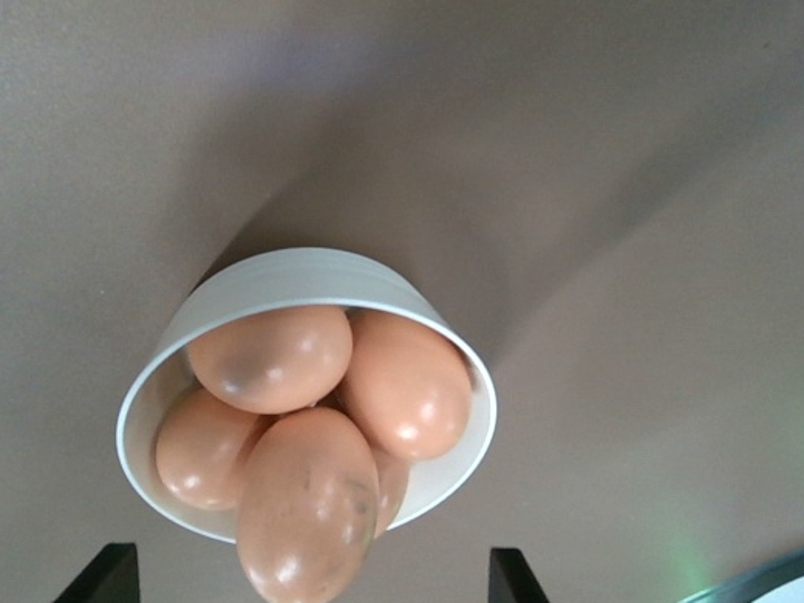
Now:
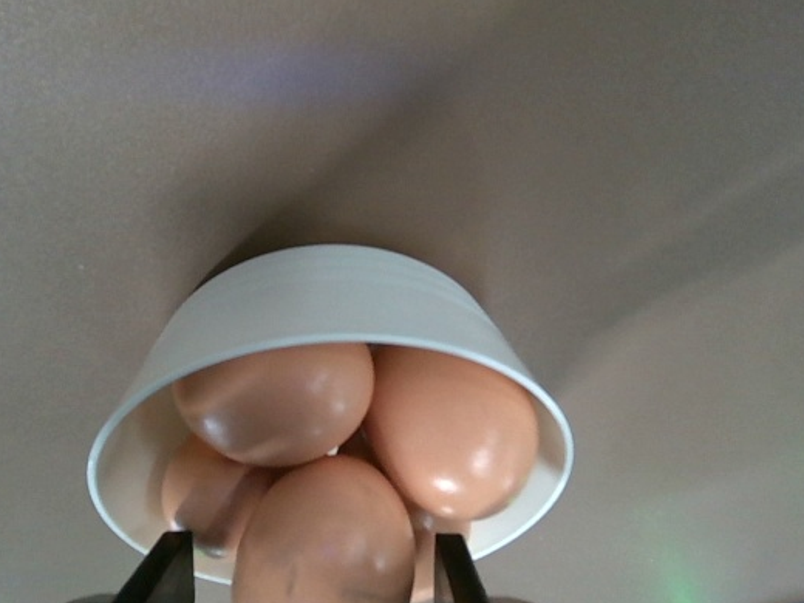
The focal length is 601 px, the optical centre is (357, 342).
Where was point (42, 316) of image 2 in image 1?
[73, 336]
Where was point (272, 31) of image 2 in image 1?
[232, 94]
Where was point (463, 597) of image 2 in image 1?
on the gripper
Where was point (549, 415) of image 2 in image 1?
[475, 367]
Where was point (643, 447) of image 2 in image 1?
[602, 408]
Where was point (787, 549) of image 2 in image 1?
[762, 498]
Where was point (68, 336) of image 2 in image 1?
[95, 351]
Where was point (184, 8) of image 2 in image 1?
[165, 85]
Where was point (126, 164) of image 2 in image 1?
[131, 206]
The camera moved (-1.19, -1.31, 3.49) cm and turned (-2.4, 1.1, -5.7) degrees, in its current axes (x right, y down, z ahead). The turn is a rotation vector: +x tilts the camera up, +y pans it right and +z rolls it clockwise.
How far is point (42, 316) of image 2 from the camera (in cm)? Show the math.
In image 1: (73, 336)
Lens distortion: small
Without the rotation = (73, 336) rotated by (2.4, -1.1, 5.7) degrees = (61, 282)
Disparity in y = 282 − 316 = -34 px
Pixels from centre = 282 − 342 = -60 px
Depth = (focal length × move down − pixels from centre × move ahead) ÷ disparity = (601 × (-1.31) − (-60) × 3.49) ÷ (-34) = (-787.31 − (-209.4)) ÷ (-34) = -577.91 ÷ (-34) = 17.0 cm
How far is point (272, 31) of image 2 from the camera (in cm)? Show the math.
In image 1: (232, 94)
Lens distortion: small
Without the rotation = (232, 94) rotated by (2.4, -1.1, 5.7) degrees = (245, 51)
Disparity in x = 245 − 272 = -27 px
Pixels from centre = 245 − 357 = -112 px
Depth = (focal length × move right − pixels from centre × move ahead) ÷ disparity = (601 × (-1.19) − (-112) × 3.49) ÷ (-27) = (-715.19 − (-390.88)) ÷ (-27) = -324.31 ÷ (-27) = 12.0 cm
